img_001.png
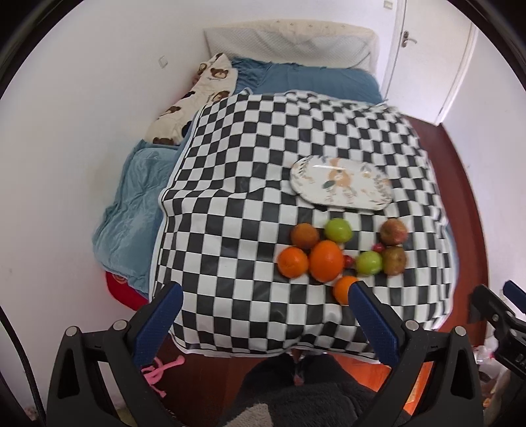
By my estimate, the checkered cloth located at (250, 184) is 19.4 inches from the camera.
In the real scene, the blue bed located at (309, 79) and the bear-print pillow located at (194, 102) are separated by 35.3 inches, point to point.
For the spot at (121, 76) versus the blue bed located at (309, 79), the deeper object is the blue bed located at (309, 79).
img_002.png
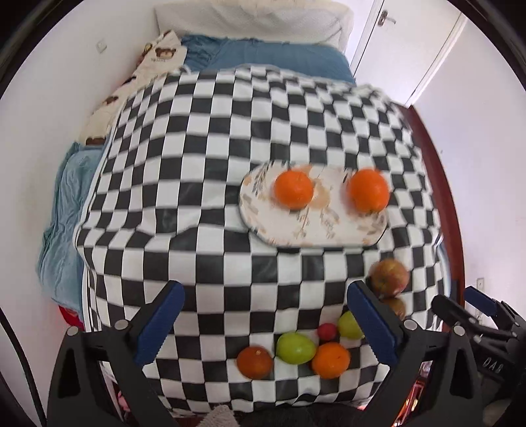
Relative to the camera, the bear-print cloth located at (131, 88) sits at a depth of 30.7 inches.
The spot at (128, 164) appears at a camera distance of 12.9 inches.
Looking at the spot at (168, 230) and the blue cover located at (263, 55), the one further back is the blue cover located at (263, 55).
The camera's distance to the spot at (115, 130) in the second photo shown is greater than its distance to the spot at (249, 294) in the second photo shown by 3.5 inches.
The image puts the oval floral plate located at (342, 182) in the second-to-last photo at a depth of 19.9 inches.
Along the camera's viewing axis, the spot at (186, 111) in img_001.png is 43.9 inches out.
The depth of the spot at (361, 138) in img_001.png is 21.1 inches.
